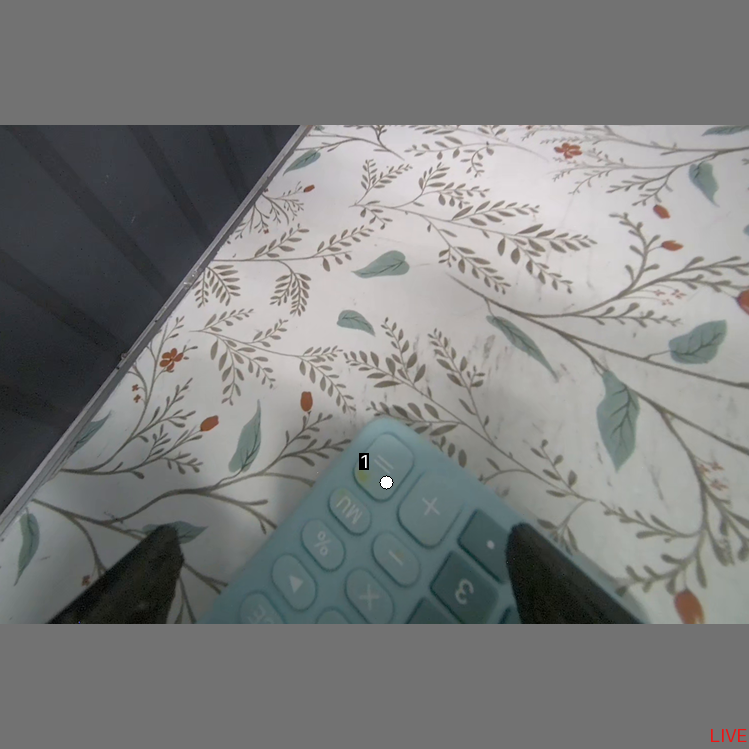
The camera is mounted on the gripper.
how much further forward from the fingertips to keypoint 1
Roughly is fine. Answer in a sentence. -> The axial distance from the jaws to keypoint 1 is 3 centimetres.
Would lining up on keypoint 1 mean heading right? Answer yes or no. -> Yes.
